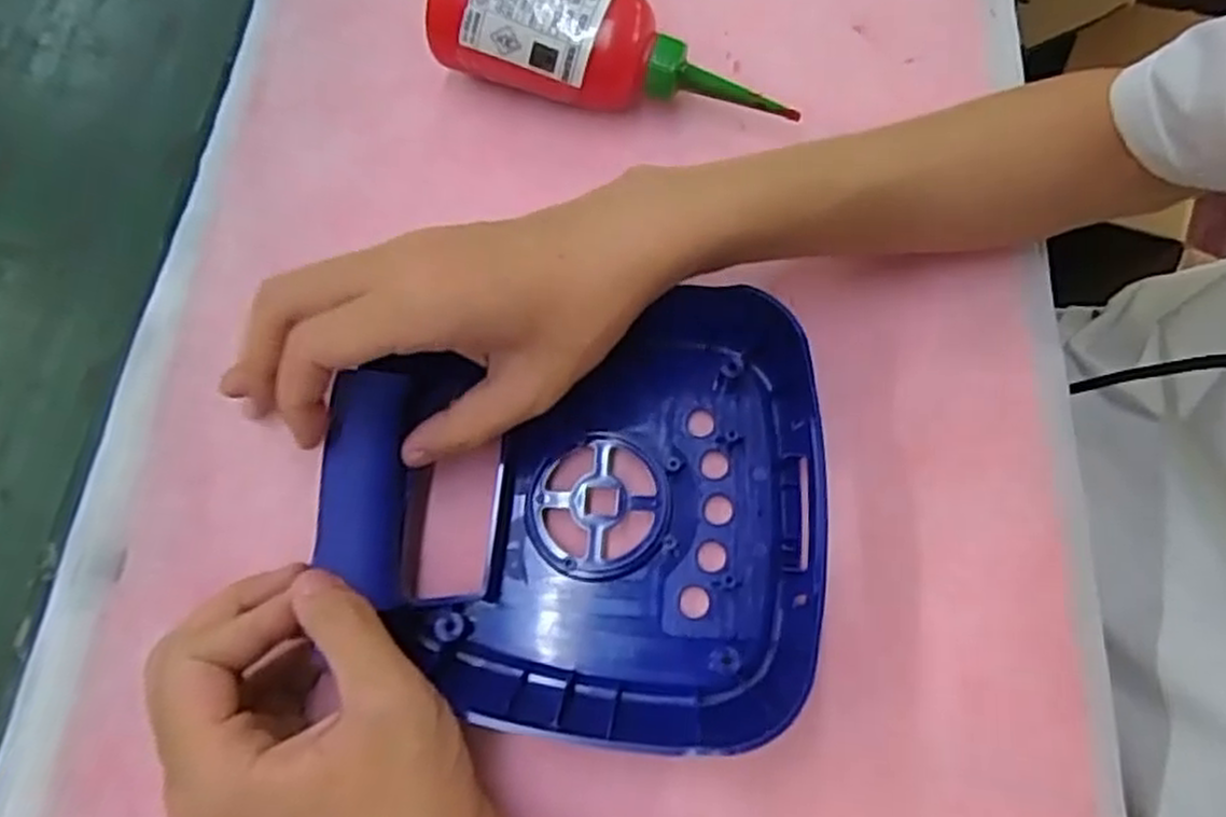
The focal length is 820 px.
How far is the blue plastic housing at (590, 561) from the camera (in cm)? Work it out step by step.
Edges: (315, 519), (826, 519)
Physical span ≈ 19.7 cm
Span in pixels = 826 - 315 = 511 px
Distance from the camera = focal length · physical span / span in pixels = 820 · 19.7 / 511 = 31.6 cm
